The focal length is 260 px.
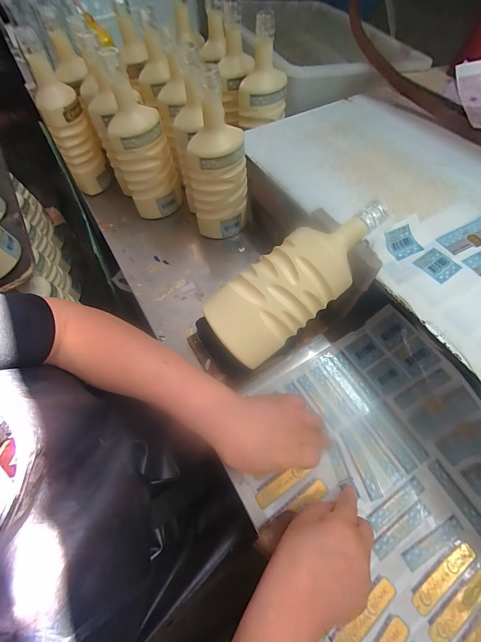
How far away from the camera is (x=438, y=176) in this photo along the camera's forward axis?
426 millimetres

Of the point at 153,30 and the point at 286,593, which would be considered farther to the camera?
the point at 153,30

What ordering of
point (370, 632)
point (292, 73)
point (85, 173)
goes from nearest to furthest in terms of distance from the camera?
point (370, 632) → point (292, 73) → point (85, 173)

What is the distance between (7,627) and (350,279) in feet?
1.286

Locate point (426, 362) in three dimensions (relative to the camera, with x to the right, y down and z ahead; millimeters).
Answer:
(270, 60, 379)

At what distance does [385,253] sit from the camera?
35.6 centimetres

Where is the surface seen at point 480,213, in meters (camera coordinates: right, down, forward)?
(0.361, -0.162, 0.394)

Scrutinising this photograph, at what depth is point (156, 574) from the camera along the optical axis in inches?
11.74

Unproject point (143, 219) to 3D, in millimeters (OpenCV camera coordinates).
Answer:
(-209, -219, 563)

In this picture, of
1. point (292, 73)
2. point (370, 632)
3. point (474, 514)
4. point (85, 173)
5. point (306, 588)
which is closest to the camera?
point (306, 588)

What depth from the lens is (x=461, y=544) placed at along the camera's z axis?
0.311 m

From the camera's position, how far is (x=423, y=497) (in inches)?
12.99

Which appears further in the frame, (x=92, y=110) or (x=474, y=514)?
(x=92, y=110)

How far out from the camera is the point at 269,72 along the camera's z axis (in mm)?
461

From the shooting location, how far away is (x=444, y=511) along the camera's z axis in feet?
1.065

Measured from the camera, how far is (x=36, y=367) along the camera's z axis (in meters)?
0.271

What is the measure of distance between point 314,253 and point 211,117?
0.256 metres

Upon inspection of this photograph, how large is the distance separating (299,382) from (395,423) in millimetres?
142

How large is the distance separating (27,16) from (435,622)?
4.122 feet

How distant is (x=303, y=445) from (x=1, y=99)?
157.3cm

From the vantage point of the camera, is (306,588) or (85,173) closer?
(306,588)

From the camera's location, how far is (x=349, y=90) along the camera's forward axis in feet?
1.820

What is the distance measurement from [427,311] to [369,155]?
0.316m
